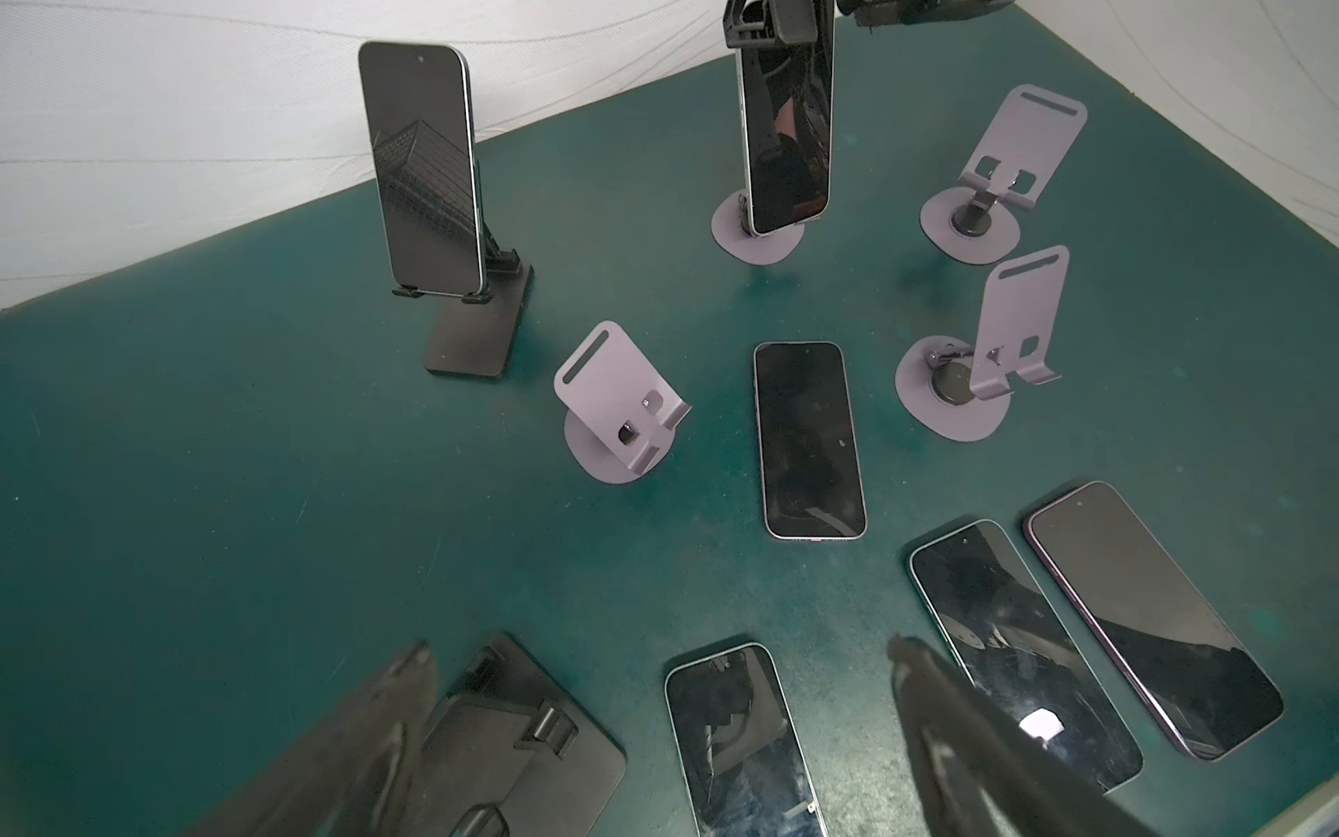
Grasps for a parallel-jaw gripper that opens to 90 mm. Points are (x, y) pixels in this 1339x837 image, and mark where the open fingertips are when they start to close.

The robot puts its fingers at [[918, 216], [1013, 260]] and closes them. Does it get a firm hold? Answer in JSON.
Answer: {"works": false, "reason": "misses"}

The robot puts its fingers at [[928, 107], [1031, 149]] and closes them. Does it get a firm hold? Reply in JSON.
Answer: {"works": false, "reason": "finger_hits_object"}

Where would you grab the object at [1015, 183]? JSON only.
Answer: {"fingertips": [[960, 147], [1058, 188]]}

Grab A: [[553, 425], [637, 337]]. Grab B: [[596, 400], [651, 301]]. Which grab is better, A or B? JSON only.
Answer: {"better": "A", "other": "finger_hits_object"}

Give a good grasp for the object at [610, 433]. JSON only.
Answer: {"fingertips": [[581, 447], [643, 342]]}

